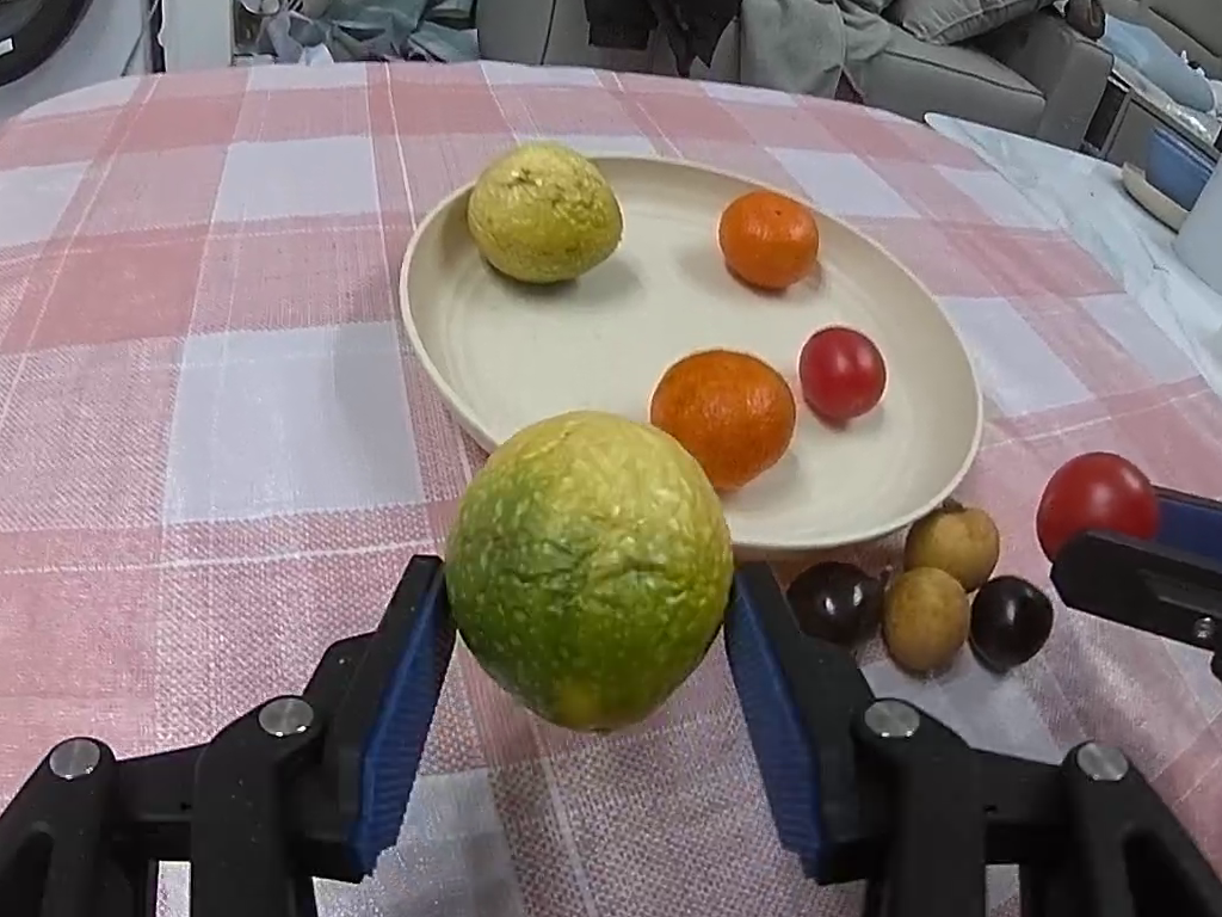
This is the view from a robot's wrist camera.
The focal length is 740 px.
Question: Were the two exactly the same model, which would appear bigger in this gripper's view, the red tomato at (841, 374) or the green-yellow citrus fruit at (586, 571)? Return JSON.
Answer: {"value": "the green-yellow citrus fruit"}

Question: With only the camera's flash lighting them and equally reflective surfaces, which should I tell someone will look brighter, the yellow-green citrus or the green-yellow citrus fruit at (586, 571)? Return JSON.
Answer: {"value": "the green-yellow citrus fruit"}

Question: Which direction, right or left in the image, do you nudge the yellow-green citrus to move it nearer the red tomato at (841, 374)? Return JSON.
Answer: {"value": "right"}

